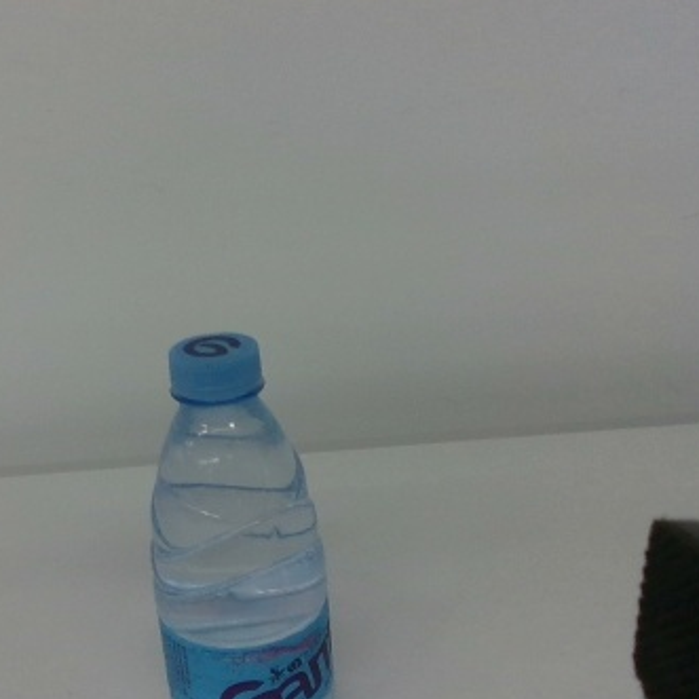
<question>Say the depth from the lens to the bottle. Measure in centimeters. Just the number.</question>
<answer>31.9</answer>
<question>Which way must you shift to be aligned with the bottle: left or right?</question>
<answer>left</answer>
